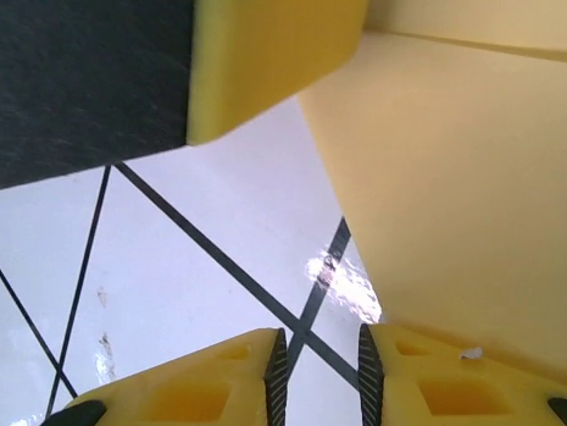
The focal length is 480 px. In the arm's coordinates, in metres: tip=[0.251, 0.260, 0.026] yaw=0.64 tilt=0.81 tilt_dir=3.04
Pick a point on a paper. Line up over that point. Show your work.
Paper: at (509, 206)
Spot straight below the gripper: (369, 333)
Offset right in the picture ~ 0.032 m
Offset up in the picture ~ 0.028 m
Picture right, in the arm's axes = (cos(yaw), sin(yaw)) = (cos(0.64), sin(0.64)) = (0.802, 0.597)
Picture up, in the arm's axes = (-sin(yaw), cos(yaw)) = (-0.597, 0.802)
Move = offset right * picture right + offset up * picture up = 0.032 * (0.802, 0.597) + 0.028 * (-0.597, 0.802) = (0.009, 0.042) m
New position = tip + move = (0.251, 0.260) + (0.009, 0.042) = (0.260, 0.302) m
Distance to move = sqrt(0.009**2 + 0.042**2) = 0.043 m
Lined up to begin with (within 0.02 m)? 0.043 >= 0.02, so no
